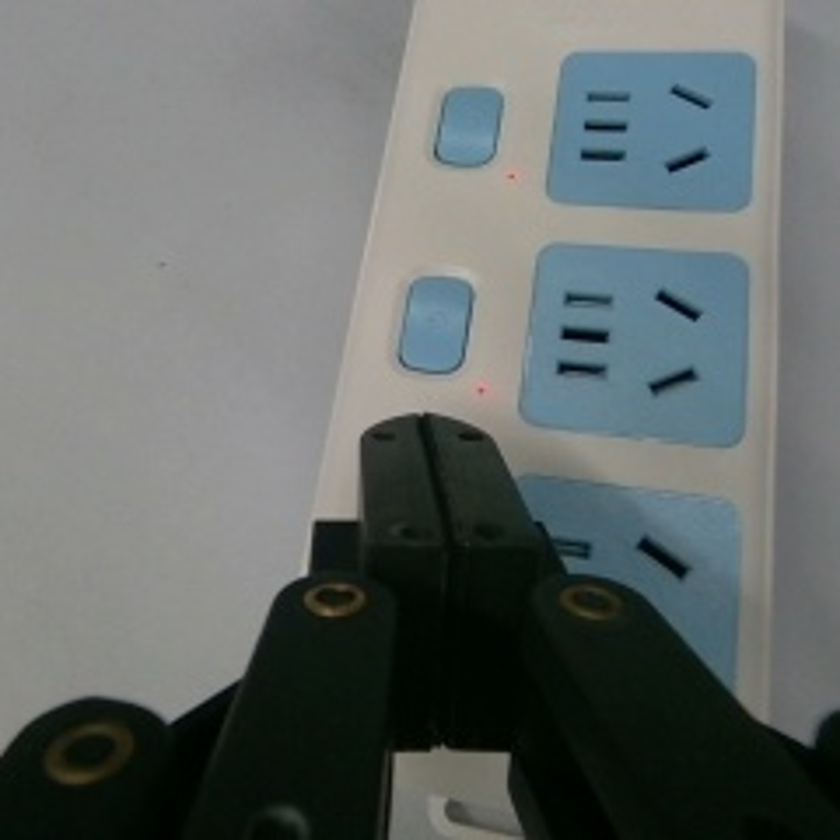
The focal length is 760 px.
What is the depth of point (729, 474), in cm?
11.5
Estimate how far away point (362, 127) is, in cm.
18.3
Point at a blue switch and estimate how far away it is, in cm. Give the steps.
Location: (439, 306)
Opposite edges: (406, 320), (465, 329)
Size in the image = √((465 - 406)² + (329 - 320)²) = 60 px
Real size ≈ 1.0 cm
Distance from the camera = focal length × real size / size in the image = 760 × 1.0 / 60 = 12.7 cm
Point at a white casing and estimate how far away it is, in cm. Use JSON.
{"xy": [463, 225], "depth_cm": 13.7}
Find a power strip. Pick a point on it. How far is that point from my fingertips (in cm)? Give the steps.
Where the fingertips would meet: at (402, 464), depth ≈ 11.2 cm
Power strip: at (568, 299), depth ≈ 13.0 cm
Forward = object depth - fingertip depth = 13.0 - 11.2 = 1.8 cm
Right of the fingertips ≈ 3.0 cm
Down from the fingertips ≈ -2.7 cm
Total distance = √(forward² + right² + down²) = √(1.8² + 3.0² + (-2.7)²) = 4.4 cm
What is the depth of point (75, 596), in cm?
16.1
